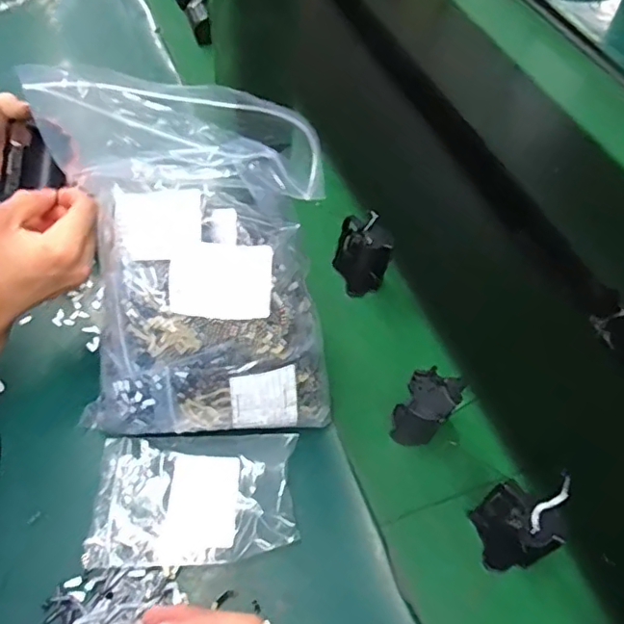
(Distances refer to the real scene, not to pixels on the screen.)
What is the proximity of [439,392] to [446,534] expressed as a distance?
0.108 metres

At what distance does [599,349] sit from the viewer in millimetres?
593

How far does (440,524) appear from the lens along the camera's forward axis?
1.475 feet

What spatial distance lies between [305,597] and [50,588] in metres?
0.174

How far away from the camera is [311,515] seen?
0.438m

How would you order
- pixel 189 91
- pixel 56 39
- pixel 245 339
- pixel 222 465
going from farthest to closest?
pixel 56 39
pixel 222 465
pixel 245 339
pixel 189 91

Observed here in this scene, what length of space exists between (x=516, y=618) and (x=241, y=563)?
0.664 ft

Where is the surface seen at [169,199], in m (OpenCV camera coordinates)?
(-0.102, -0.080, 0.417)

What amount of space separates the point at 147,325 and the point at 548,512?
0.304m

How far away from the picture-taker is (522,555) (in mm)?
437

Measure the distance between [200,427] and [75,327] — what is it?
16.8 cm

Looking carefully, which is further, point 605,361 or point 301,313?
point 605,361

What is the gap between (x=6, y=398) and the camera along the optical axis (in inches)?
18.90

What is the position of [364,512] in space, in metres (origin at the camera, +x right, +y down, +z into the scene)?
(0.040, 0.152, 0.442)

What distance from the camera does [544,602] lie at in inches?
16.74

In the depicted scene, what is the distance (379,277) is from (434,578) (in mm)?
274

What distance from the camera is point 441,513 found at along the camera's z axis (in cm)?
45.5

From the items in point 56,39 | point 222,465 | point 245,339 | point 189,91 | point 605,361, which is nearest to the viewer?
point 189,91

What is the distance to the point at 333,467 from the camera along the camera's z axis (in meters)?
0.459

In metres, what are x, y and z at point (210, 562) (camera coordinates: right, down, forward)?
(-0.071, 0.176, 0.408)

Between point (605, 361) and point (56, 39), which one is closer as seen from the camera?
point (605, 361)

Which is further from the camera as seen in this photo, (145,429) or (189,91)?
(145,429)

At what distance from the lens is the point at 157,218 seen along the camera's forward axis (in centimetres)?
42.2
